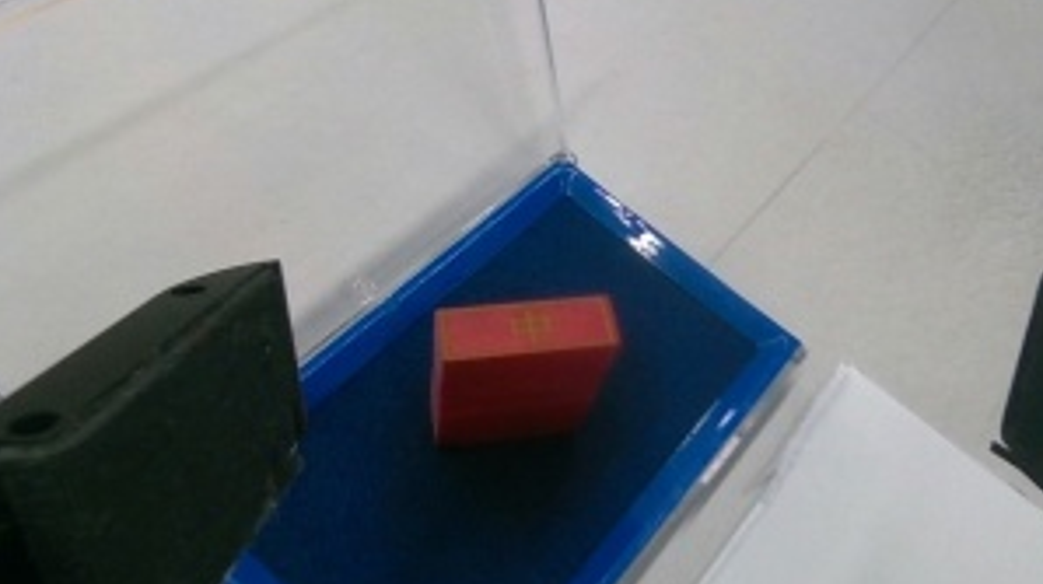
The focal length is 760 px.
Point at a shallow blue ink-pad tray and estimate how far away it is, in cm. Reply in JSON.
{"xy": [428, 571], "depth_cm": 15.4}
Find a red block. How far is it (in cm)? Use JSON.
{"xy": [523, 354], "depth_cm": 13.5}
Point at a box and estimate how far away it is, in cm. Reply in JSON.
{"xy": [201, 110], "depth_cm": 21.0}
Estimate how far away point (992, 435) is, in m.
0.216
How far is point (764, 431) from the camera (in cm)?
20.1
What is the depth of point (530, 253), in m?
0.194
